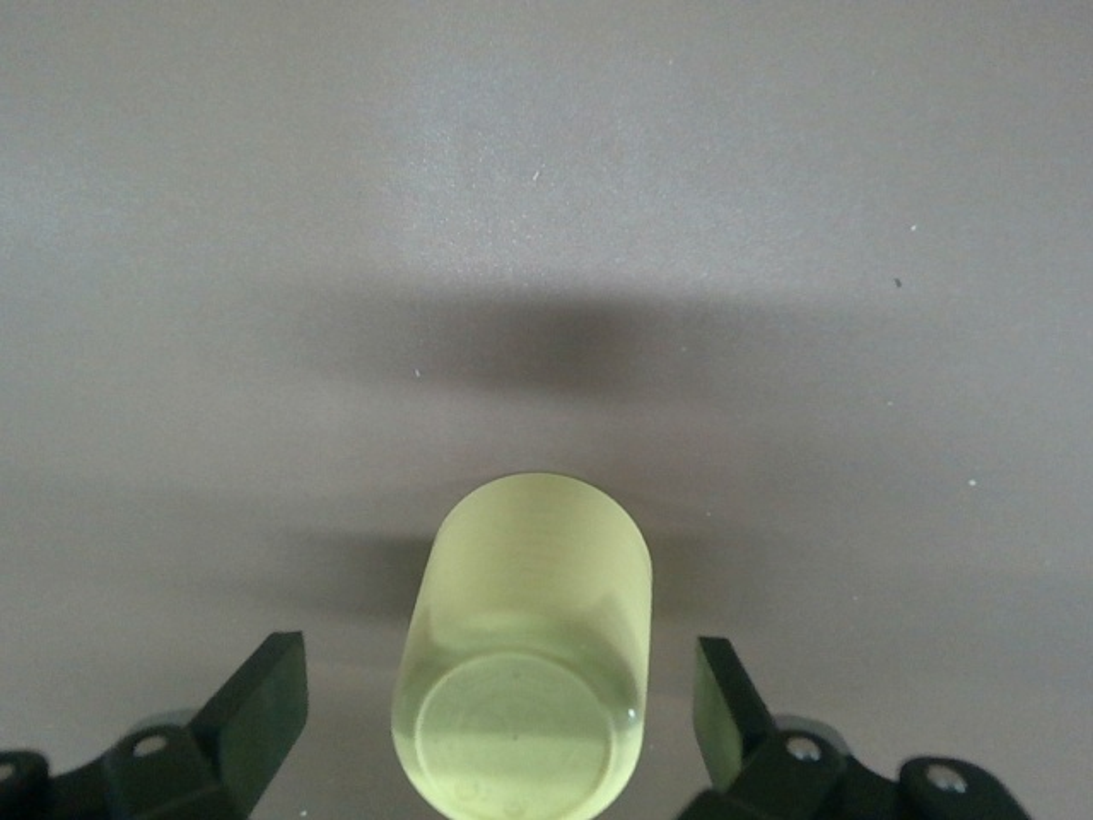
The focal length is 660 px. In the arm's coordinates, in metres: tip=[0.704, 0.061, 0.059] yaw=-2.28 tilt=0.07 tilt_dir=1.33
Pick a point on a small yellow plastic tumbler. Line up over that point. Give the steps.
Small yellow plastic tumbler: pixel (518, 716)
Going straight down, the gripper lands at: (507, 653)
Offset right in the picture ≈ 0.006 m
Offset up in the picture ≈ -0.002 m
Picture right, in the arm's axes = (cos(yaw), sin(yaw)) = (cos(-2.28), sin(-2.28)) = (-0.651, -0.759)
Picture up, in the arm's axes = (-sin(yaw), cos(yaw)) = (0.759, -0.651)
Move = offset right · picture right + offset up · picture up = 0.006 · (-0.651, -0.759) + (-0.002) · (0.759, -0.651) = (-0.005, -0.003) m
New position = tip + move = (0.704, 0.061) + (-0.005, -0.003) = (0.699, 0.058) m
Length of the move = √((-0.005)² + (-0.003)²) = 0.006 m
Lined up before the move (within 0.02 m)? 0.006 < 0.02, so yes
